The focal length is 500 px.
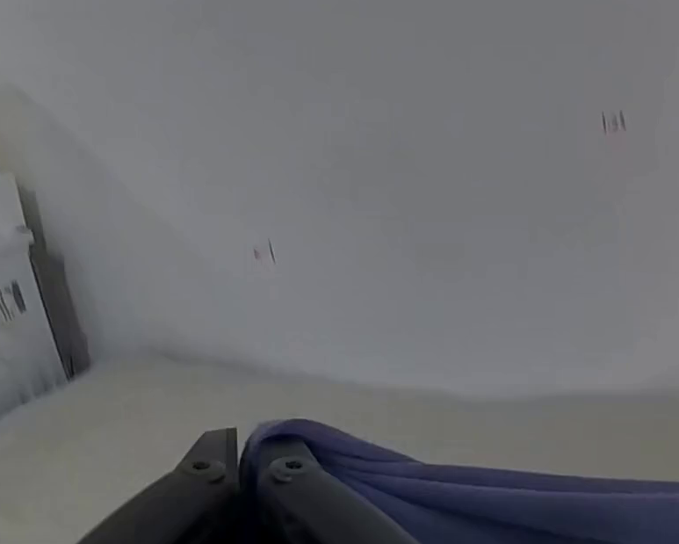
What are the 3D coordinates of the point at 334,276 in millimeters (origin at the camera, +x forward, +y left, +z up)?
(936, 9, -8)

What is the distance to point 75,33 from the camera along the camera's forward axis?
0.938m

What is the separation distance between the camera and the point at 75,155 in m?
1.060

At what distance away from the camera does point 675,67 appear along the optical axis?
2.039 feet

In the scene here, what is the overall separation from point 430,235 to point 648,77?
445mm

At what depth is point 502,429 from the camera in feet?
2.530

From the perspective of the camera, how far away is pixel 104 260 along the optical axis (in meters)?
1.140

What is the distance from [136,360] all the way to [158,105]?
1.932 ft

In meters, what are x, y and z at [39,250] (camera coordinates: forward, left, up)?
(1.214, 0.829, 0.047)

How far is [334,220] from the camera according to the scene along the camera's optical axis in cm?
89.6

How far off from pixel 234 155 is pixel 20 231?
0.601 m

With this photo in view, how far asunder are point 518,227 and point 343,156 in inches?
12.59

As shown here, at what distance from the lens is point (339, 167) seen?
0.859 metres

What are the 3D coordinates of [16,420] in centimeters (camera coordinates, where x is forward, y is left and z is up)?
(82.7, 62.8, -31.8)

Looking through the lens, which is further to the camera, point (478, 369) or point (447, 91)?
point (478, 369)

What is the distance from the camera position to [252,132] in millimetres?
888

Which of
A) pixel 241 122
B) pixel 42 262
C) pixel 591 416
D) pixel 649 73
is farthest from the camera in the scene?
pixel 42 262

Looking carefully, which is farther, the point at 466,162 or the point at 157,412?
the point at 157,412

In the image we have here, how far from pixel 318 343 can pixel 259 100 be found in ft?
1.596

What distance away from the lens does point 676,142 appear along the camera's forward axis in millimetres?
661

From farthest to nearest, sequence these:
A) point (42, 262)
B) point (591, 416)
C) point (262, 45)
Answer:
point (42, 262)
point (262, 45)
point (591, 416)

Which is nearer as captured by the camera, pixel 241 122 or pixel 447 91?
pixel 447 91

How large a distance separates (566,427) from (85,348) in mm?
1219
